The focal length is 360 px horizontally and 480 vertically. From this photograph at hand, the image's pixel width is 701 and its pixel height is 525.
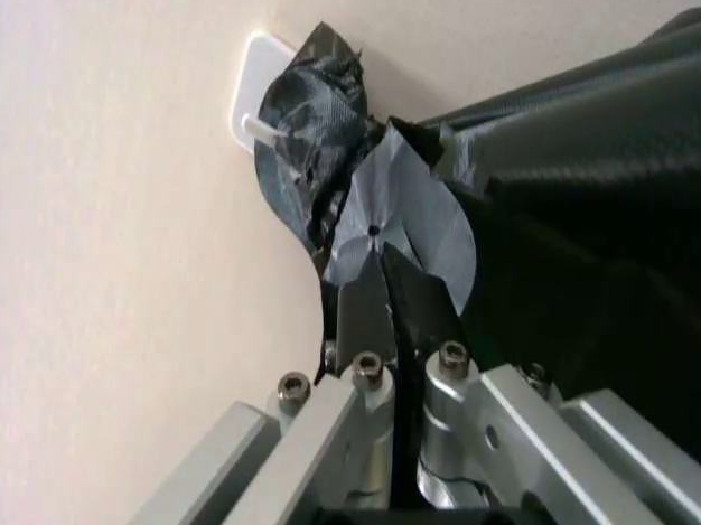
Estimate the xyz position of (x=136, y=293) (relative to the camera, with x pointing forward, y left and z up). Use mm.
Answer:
(282, 168, -18)

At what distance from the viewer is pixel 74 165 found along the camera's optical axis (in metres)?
0.261

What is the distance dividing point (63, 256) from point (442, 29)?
0.314m

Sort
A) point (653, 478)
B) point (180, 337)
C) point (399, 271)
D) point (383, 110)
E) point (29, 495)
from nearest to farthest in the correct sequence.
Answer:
point (653, 478), point (399, 271), point (383, 110), point (180, 337), point (29, 495)

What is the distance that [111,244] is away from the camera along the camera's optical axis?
274mm

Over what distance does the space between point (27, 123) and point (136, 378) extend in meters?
0.168

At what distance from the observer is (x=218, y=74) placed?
20.9 centimetres

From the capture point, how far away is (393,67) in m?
0.181

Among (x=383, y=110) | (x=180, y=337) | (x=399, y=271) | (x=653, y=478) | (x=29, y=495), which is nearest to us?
(x=653, y=478)

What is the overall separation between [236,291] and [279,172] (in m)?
0.101

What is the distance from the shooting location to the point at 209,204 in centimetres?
23.7

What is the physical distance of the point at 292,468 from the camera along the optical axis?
62mm

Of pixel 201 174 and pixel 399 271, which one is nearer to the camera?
pixel 399 271

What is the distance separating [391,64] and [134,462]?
36.3cm

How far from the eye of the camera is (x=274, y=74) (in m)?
0.197

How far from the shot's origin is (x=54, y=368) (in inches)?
13.49

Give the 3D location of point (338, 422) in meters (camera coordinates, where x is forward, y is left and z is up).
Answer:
(0.070, 0.002, -0.023)

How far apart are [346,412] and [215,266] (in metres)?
0.202

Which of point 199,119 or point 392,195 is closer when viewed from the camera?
point 392,195

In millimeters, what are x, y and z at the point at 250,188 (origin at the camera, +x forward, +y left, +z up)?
(225, 62, 34)

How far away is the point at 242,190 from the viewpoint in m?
0.227

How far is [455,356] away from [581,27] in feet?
0.437

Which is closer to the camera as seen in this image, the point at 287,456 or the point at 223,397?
the point at 287,456
